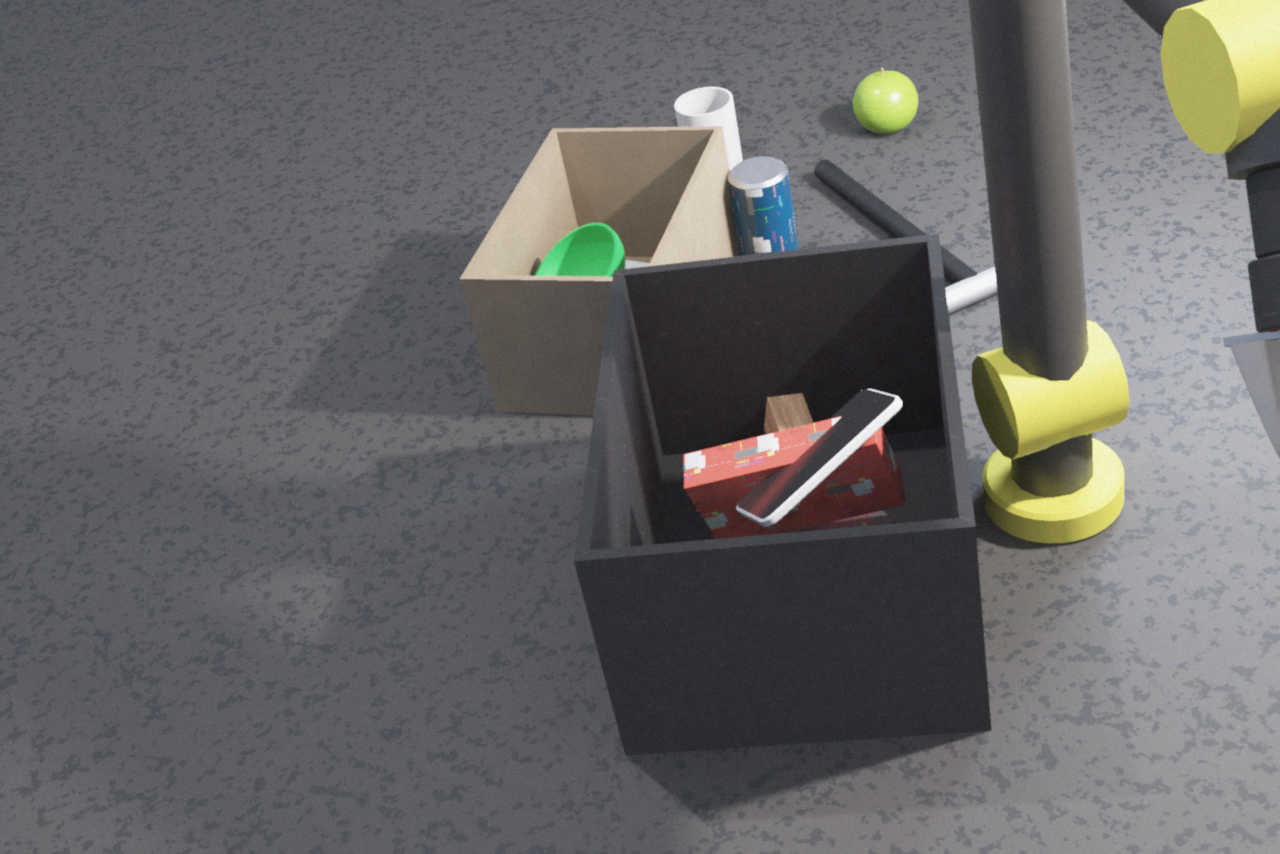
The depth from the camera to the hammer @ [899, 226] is 200 centimeters.
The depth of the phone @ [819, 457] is 145 centimeters.
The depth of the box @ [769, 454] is 149 centimeters.
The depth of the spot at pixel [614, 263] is 185 centimeters.
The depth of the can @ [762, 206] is 195 centimeters.
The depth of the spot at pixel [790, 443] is 149 centimeters.
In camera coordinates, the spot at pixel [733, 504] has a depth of 152 centimeters.
